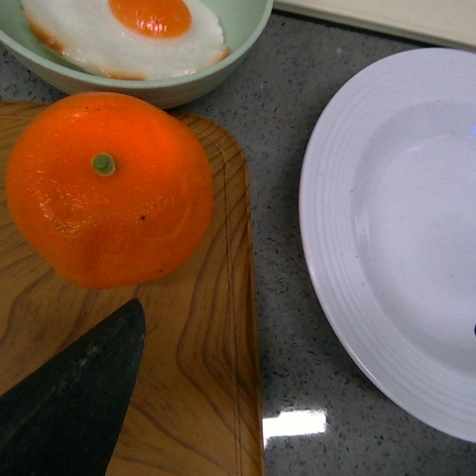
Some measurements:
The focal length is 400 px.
is the plate located at x=443, y=182 farther from the camera than the orange located at x=122, y=227 or closer? one word please farther
Which side of the plate located at x=443, y=182 is the orange located at x=122, y=227 on in the image, left or right? left
Is the width of the orange located at x=122, y=227 under 4 in? (Y/N) Y
